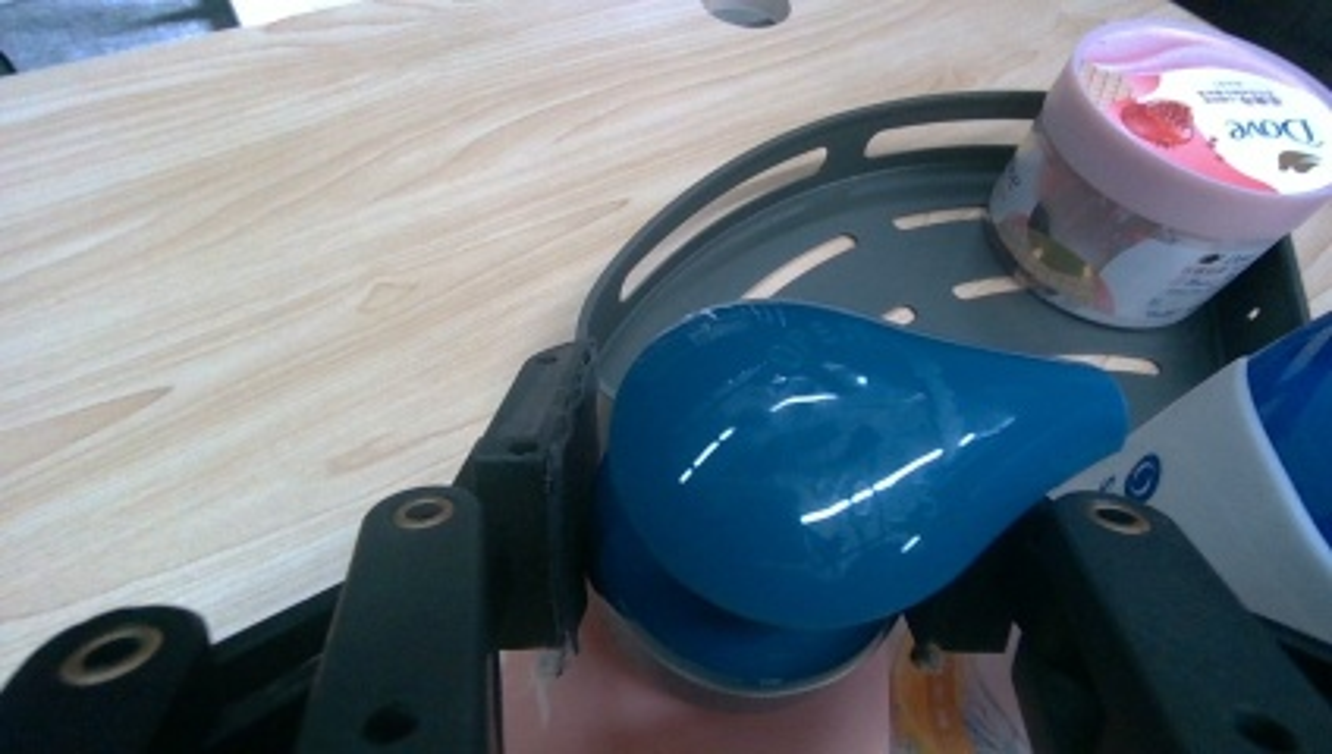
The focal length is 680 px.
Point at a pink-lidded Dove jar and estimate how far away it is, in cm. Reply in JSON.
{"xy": [1173, 174], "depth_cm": 20.9}
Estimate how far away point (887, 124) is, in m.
0.275
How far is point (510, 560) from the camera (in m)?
0.076
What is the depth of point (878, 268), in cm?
27.1
